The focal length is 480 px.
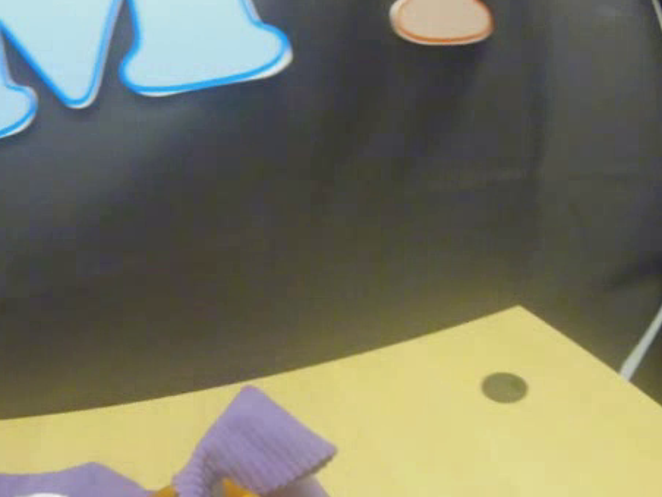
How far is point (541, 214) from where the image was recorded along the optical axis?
59.7 cm

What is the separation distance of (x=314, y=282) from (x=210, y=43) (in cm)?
29.7

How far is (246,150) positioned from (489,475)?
1.349ft

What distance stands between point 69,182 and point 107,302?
0.147m

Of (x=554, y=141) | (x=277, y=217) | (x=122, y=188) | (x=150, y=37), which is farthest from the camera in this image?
(x=554, y=141)

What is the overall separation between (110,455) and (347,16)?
0.556 m

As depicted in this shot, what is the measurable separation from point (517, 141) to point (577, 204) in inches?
5.23

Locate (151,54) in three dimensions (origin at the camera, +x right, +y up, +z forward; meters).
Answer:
(-0.148, 0.201, 0.368)

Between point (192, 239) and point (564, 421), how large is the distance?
44.4cm

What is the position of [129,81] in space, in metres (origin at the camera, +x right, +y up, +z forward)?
(-0.171, 0.175, 0.371)

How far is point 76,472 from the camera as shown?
339mm

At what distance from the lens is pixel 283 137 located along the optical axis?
0.441 metres

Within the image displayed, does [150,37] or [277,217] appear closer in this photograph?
[150,37]

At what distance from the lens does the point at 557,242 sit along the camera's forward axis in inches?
23.82

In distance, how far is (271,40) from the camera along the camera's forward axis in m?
0.394

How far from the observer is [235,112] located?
1.366 feet

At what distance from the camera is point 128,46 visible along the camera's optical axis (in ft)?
1.182

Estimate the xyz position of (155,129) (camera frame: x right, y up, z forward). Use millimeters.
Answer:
(-154, 126, 398)

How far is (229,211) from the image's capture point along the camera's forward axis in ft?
1.475

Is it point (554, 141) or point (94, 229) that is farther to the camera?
point (554, 141)

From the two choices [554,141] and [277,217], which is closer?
[277,217]

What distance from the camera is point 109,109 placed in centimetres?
37.7

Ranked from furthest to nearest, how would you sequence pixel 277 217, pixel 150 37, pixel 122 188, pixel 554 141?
pixel 554 141 → pixel 277 217 → pixel 122 188 → pixel 150 37
